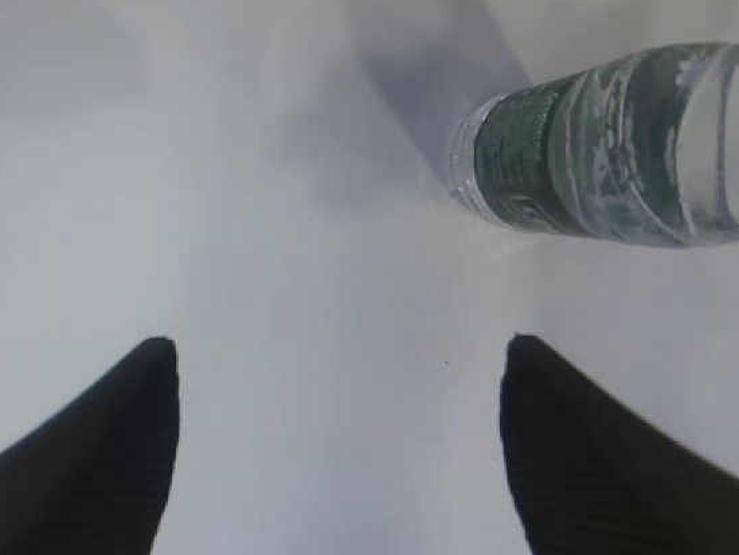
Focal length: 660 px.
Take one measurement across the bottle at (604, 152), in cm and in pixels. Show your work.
Physical size ≈ 5.1 cm
Edge pixels: (604, 65), (604, 238)
Apparent size = 238 - 65 = 173 px
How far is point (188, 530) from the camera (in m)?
0.26
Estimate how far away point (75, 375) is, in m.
0.25
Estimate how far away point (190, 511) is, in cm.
25.9
